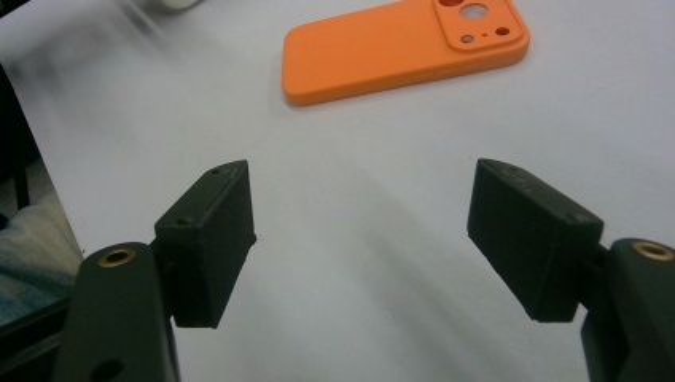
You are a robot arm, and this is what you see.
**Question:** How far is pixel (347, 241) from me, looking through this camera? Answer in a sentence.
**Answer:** Measured from the camera, pixel (347, 241) is 16.9 centimetres away.

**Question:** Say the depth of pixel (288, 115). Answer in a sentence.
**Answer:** The distance between the lens and pixel (288, 115) is 22.5 centimetres.

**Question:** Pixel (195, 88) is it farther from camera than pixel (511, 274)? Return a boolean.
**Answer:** True

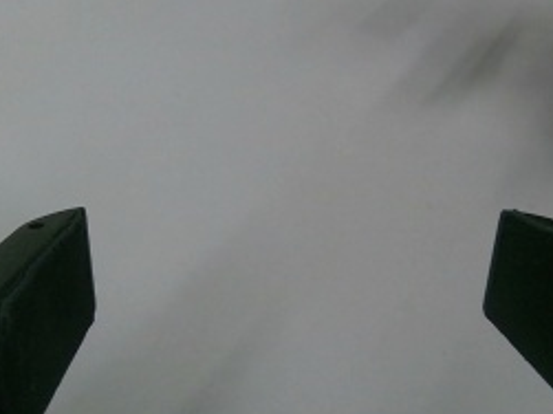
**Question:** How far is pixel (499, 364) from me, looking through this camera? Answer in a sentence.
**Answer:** Measured from the camera, pixel (499, 364) is 21.2 centimetres away.

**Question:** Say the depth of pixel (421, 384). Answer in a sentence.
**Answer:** The distance between the lens and pixel (421, 384) is 19.7 centimetres.

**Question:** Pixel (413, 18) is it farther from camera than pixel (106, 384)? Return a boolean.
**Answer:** True

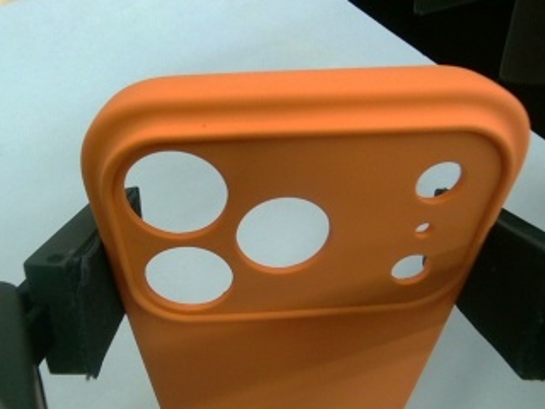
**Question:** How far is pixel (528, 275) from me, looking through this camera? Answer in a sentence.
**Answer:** Measured from the camera, pixel (528, 275) is 6.4 centimetres away.

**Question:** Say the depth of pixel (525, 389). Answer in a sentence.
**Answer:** The distance between the lens and pixel (525, 389) is 24.5 centimetres.

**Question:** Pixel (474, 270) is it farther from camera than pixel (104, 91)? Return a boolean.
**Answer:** False

